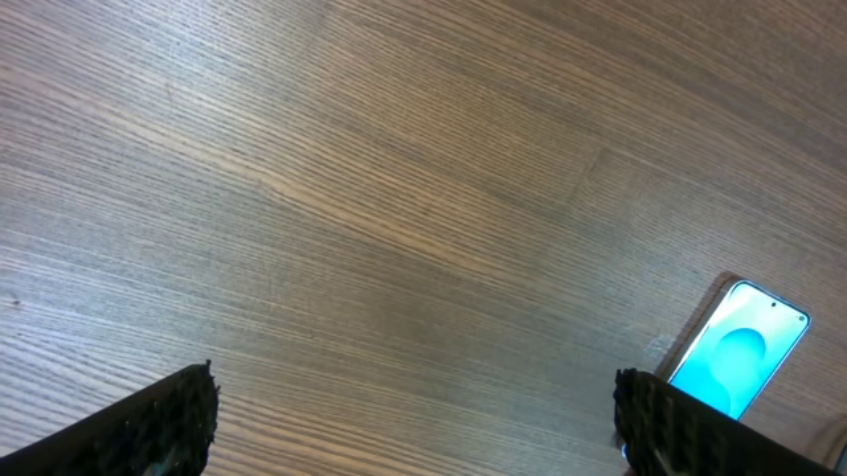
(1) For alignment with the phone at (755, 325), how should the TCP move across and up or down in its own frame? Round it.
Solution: 0.22 metres right, then 0.10 metres down
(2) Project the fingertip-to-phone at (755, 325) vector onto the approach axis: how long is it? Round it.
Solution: 0.16 metres
